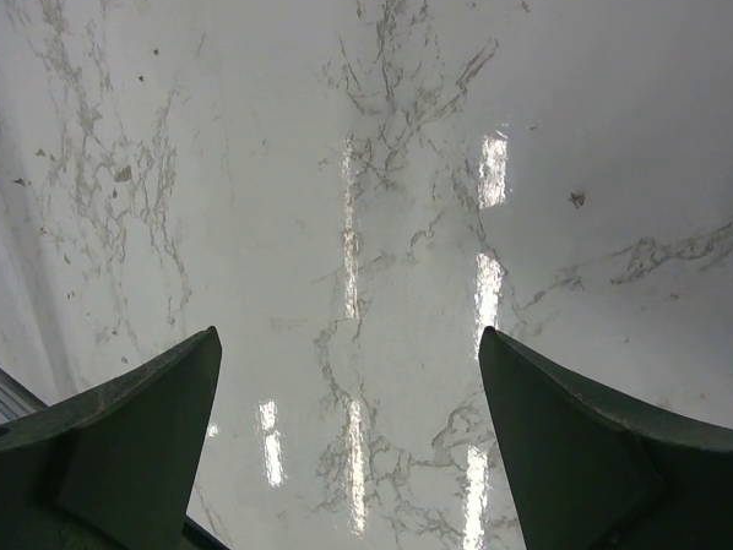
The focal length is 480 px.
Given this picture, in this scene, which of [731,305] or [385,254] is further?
[385,254]

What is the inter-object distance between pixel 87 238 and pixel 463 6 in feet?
1.12

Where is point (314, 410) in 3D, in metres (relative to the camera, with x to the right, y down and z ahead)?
(-0.029, 0.077, 0.269)

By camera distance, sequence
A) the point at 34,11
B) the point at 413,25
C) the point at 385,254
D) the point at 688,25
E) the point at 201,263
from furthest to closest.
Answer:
the point at 34,11
the point at 201,263
the point at 385,254
the point at 413,25
the point at 688,25

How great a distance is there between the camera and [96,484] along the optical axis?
0.08 m

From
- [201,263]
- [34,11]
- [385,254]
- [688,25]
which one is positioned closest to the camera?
[688,25]

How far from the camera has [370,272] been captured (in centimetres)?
21.7

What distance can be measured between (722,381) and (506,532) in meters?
0.11

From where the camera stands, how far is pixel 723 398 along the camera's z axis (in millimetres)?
149

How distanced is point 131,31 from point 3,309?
1.540 ft

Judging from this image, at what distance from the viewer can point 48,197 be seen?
40.1 centimetres

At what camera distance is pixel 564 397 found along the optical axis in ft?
0.30

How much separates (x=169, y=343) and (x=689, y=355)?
314mm

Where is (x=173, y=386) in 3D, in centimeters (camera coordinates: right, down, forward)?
(-4.5, 2.6, 11.1)

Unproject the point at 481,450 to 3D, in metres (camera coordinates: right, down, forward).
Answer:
(0.050, 0.076, 0.208)

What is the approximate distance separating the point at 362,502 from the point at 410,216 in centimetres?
16.8

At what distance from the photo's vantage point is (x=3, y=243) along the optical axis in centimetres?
50.2

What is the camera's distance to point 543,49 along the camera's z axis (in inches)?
5.93

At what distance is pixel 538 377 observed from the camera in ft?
0.34

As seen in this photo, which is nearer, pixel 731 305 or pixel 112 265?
pixel 731 305

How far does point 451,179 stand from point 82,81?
278 millimetres

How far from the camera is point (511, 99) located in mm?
160

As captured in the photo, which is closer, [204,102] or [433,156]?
[433,156]
